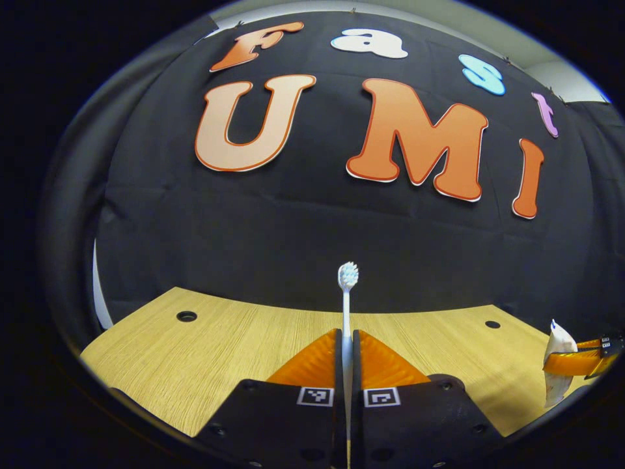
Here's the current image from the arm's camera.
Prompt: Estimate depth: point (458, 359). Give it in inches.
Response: 10.6 inches

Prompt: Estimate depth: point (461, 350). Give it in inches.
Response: 11.6 inches

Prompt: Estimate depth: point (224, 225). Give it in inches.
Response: 20.3 inches

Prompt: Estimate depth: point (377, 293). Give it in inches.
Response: 21.4 inches

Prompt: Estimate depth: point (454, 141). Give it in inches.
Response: 16.7 inches

